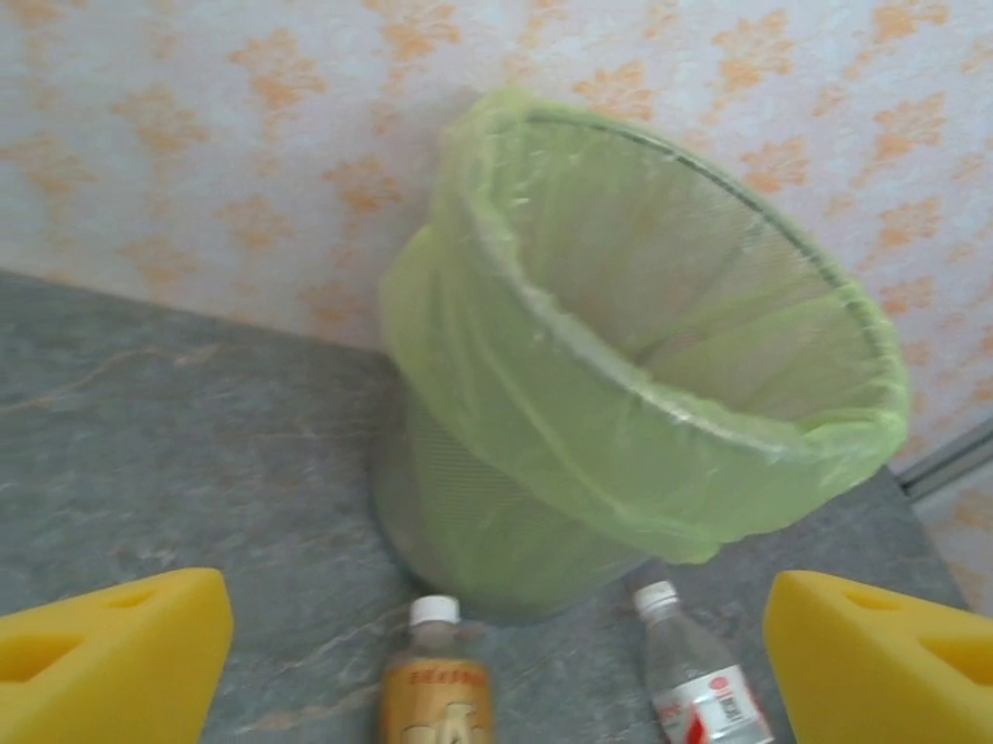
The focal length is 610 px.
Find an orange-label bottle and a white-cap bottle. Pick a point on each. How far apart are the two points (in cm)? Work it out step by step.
Orange-label bottle: at (438, 702), depth ≈ 33.9 cm
White-cap bottle: at (702, 696), depth ≈ 40.8 cm
Difference across the image ≈ 17.5 cm
Depth difference = 40.8 - 33.9 = 6.9 cm
Straight-line distance = √(difference across the image² + depth difference²) = √(17.5² + 6.9²) = 18.8 cm
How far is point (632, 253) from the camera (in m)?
0.465
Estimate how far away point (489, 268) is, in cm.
25.5
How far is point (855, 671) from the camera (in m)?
0.074
